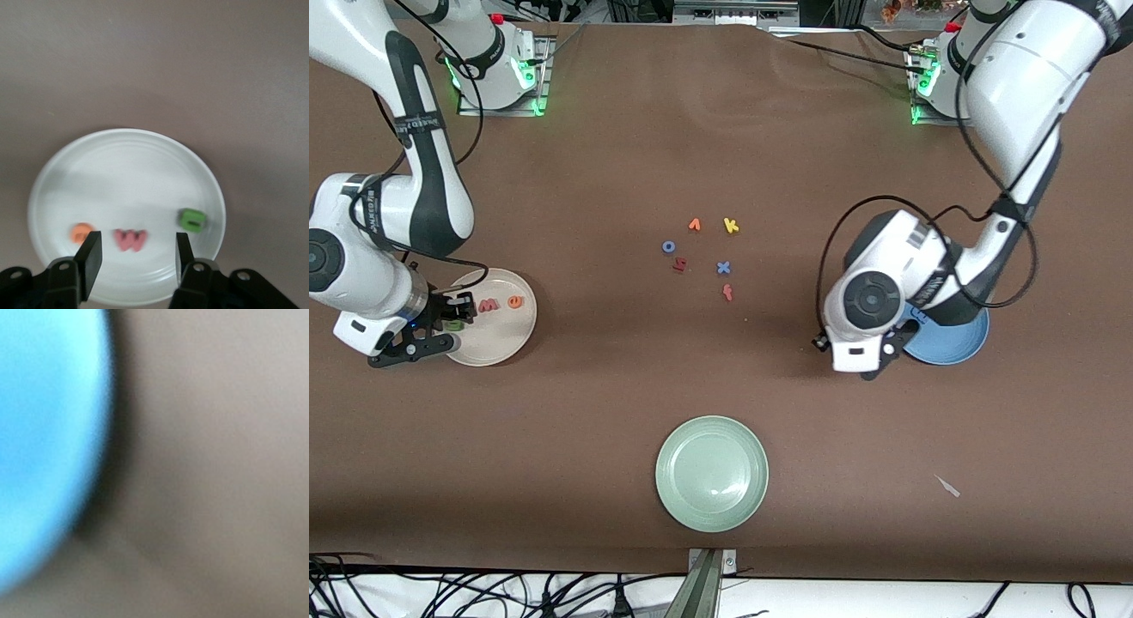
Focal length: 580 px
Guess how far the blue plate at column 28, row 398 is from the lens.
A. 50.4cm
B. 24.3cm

B.

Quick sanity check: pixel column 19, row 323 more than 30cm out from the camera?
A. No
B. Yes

A.

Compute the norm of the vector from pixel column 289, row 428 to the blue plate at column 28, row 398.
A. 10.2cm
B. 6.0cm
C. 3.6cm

A.

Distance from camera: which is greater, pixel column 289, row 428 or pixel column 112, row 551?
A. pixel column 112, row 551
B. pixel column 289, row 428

A.

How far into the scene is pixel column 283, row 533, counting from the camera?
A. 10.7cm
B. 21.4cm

B.

